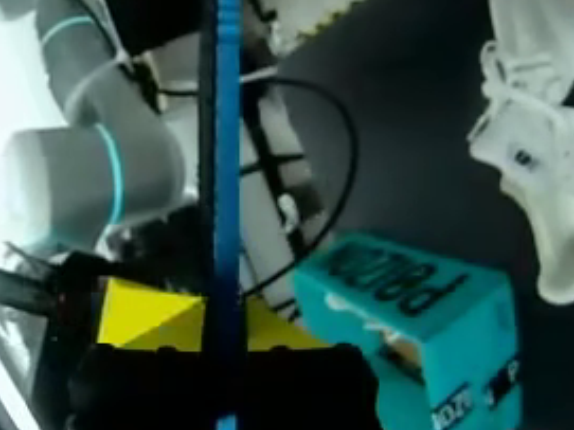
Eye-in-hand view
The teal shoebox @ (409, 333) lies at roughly 20.0 inches from the camera.
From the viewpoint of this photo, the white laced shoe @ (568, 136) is 11.2 inches away.
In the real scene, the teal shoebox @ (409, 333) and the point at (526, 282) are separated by 6.3 inches, point to point.
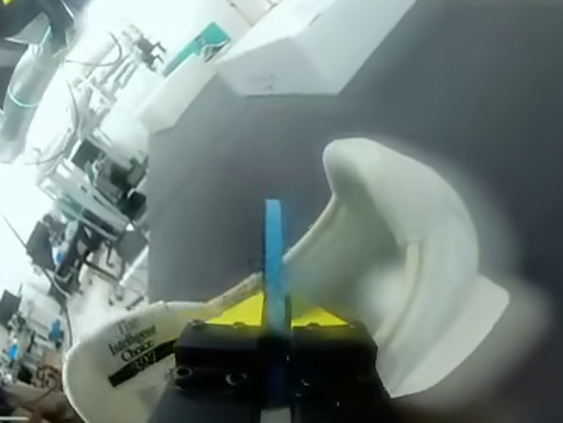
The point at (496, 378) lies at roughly 4.2 inches from the camera.
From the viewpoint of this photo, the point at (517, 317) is 4.5 inches away.
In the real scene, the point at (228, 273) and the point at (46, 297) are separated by 236.7 inches, point to point.
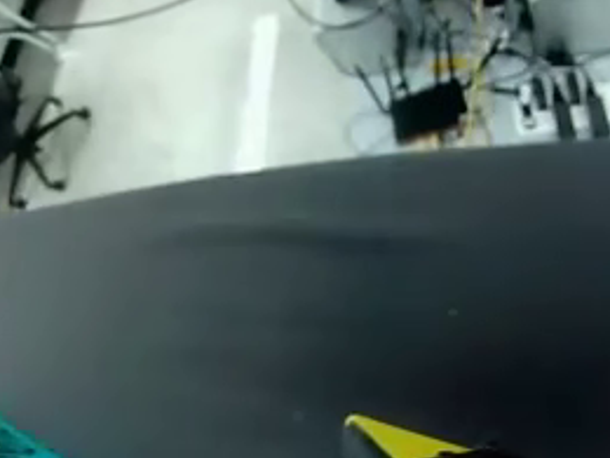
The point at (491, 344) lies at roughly 14.5 inches from the camera.
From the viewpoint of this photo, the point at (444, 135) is 44.9 inches away.
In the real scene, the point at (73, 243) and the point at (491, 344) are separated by 23.5 inches, point to point.
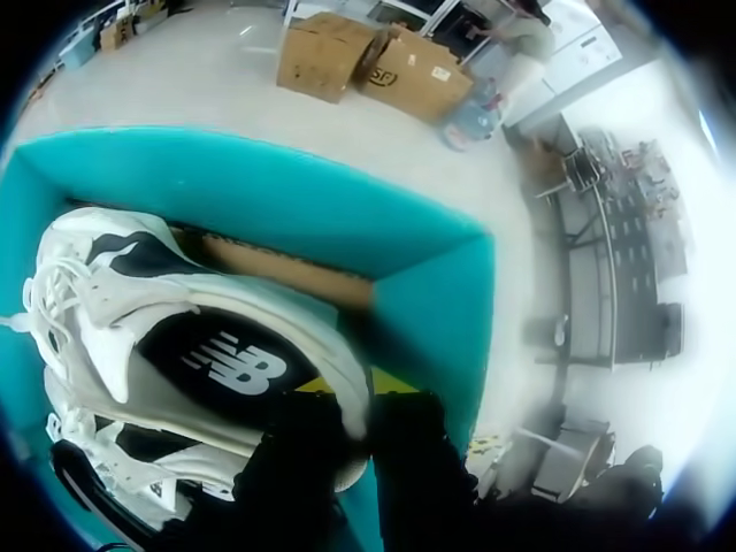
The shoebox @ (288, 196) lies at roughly 4.4 inches from the camera.
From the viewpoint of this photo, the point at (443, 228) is 4.6 inches away.
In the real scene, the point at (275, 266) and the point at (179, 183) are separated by 4.8 inches, point to point.
